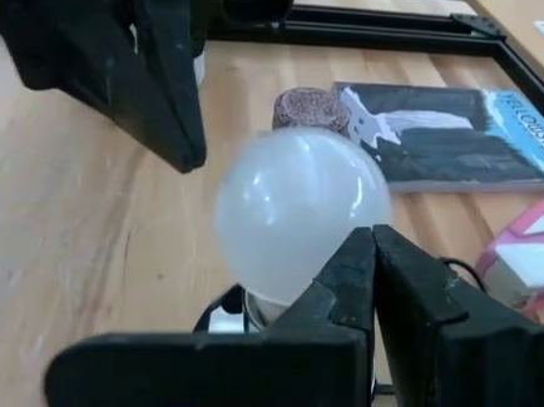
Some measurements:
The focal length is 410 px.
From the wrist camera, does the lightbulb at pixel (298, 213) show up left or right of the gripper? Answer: left
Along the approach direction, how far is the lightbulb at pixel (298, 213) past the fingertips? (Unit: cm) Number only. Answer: 1.1
